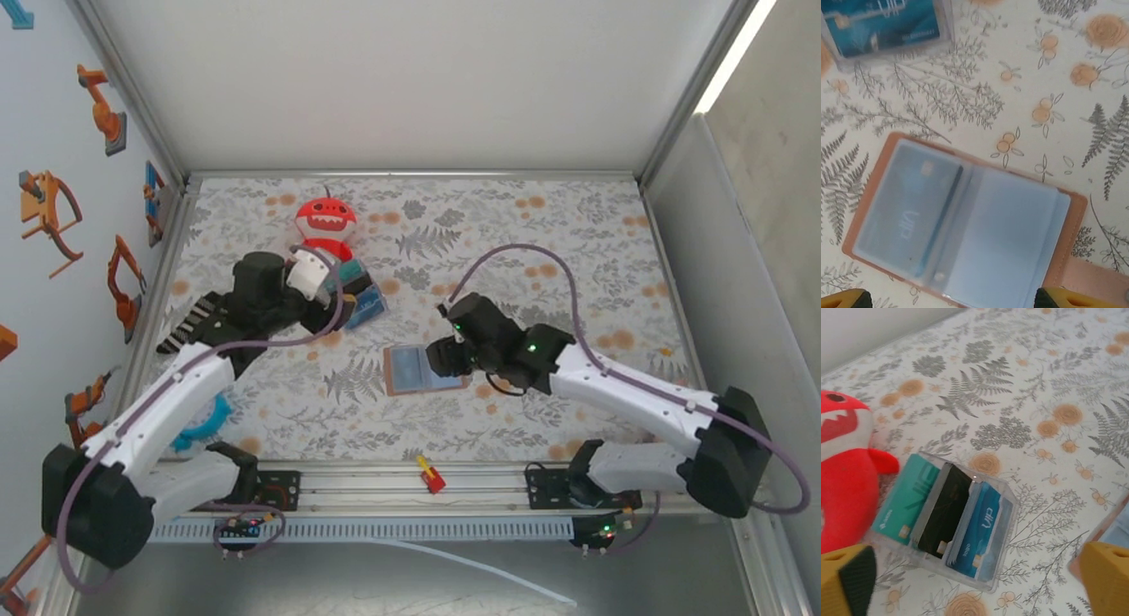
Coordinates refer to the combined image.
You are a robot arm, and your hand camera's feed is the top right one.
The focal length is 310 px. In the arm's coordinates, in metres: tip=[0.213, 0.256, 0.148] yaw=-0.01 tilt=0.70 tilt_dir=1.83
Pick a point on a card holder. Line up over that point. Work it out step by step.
Card holder: at (1014, 239)
Going straight down, the gripper lands at: (993, 276)
Gap right in the picture ≈ 0.015 m
Gap up in the picture ≈ 0.025 m
Picture right, in the arm's axes = (cos(yaw), sin(yaw)) = (cos(-0.01), sin(-0.01)) = (1.000, -0.010)
Picture up, in the arm's axes = (-sin(yaw), cos(yaw)) = (0.010, 1.000)
Move = gap right · picture right + gap up · picture up = 0.015 · (1.000, -0.010) + 0.025 · (0.010, 1.000) = (0.015, 0.025) m
Target = tip + move = (0.213, 0.256) + (0.015, 0.025) = (0.228, 0.281) m
Length of the move = √(0.015² + 0.025²) = 0.029 m
Lined up to begin with (within 0.02 m)? 0.029 ≥ 0.02, so no
